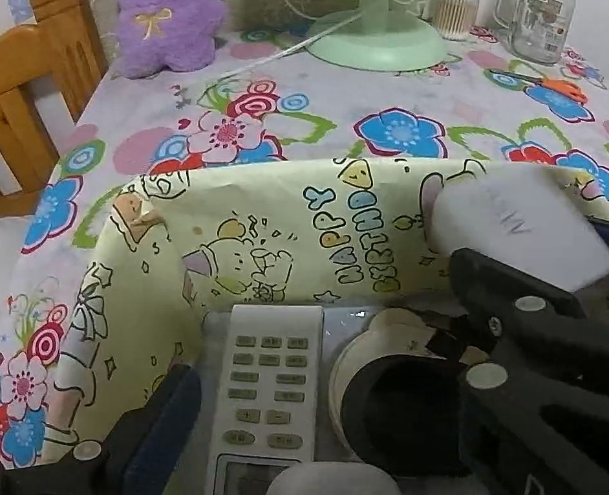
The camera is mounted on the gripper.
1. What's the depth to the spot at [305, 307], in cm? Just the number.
18.5
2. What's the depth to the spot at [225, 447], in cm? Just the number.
14.5
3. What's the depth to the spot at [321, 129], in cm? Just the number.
32.1
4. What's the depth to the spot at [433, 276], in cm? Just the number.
17.7
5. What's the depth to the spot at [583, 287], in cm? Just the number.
9.6
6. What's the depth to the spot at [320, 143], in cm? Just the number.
30.8
